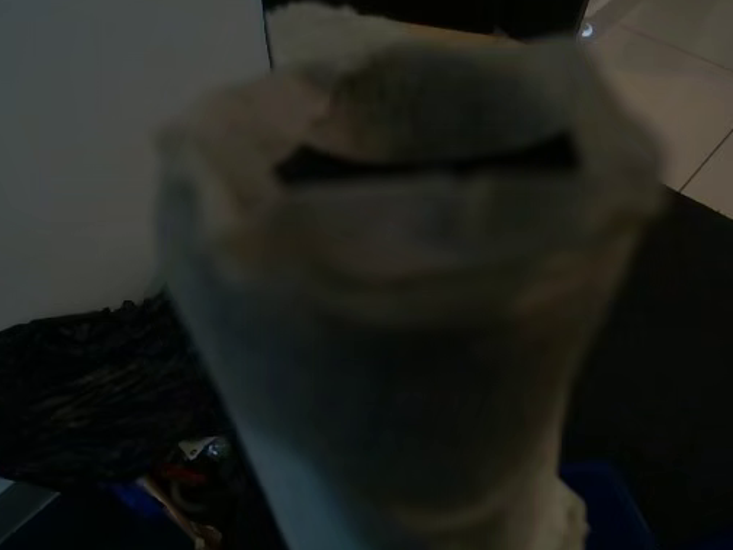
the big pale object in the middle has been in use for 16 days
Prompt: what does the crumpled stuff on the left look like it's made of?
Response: thin, shiny plastic

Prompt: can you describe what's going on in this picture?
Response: it's a dim, blurry shot with a big pale tapered object filling the middle, with a dark slot near its top. there's crumpled black material and a few small bits of clutter at the lower left, and a tiled floor at the upper right. a plain greyish surface takes up the upper left.

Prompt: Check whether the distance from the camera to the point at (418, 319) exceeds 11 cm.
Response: no

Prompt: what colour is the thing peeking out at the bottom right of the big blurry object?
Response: dark blue, with a pale bit beside it

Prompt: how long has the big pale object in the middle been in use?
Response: it's been in use for 16 days.

